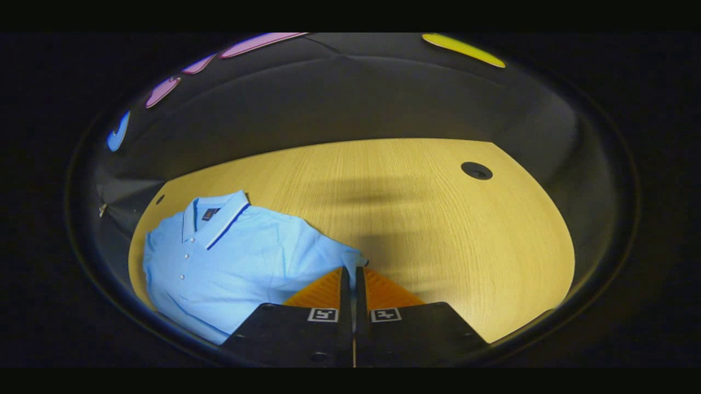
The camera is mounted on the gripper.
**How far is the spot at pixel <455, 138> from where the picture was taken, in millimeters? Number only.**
314

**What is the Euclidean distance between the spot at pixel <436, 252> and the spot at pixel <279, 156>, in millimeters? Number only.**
328

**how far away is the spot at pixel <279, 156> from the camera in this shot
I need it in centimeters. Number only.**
30.0

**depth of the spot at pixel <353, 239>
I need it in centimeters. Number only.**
16.7

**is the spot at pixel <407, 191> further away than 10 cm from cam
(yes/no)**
yes

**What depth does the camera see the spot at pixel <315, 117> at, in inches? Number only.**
10.3

